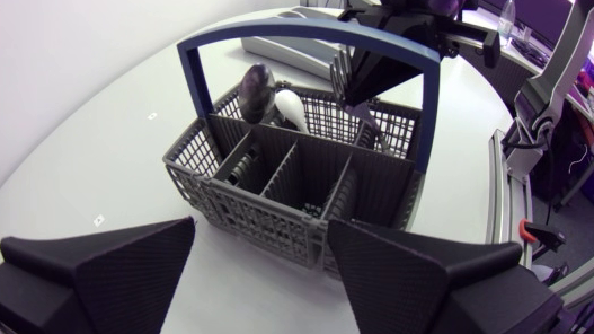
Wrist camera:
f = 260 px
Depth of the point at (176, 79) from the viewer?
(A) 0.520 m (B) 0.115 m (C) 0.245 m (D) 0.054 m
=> (A)
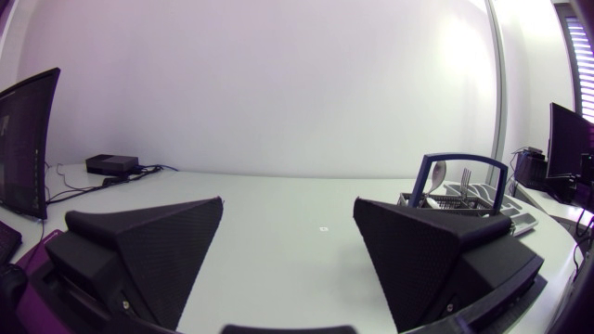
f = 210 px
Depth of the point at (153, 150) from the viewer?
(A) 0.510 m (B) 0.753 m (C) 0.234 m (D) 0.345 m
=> (B)
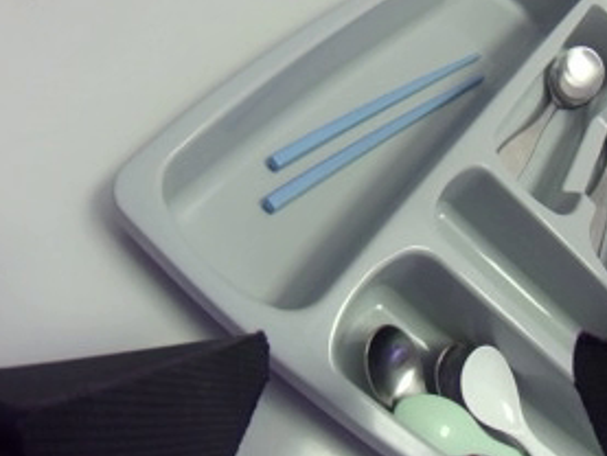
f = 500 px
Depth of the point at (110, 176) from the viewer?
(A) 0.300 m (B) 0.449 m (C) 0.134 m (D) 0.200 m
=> (D)
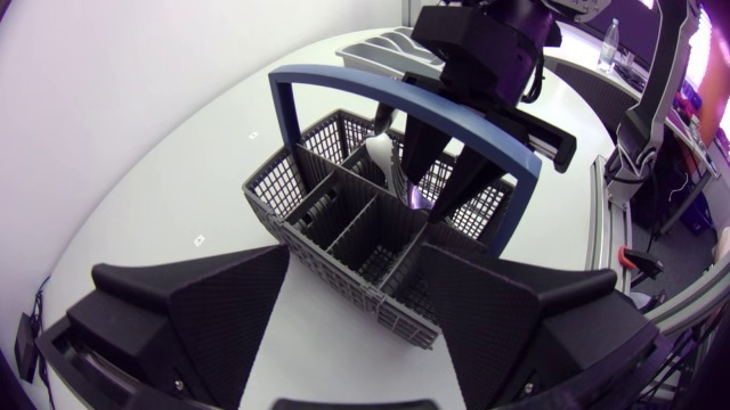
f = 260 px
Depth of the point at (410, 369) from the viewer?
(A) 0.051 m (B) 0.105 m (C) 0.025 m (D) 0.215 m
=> (D)
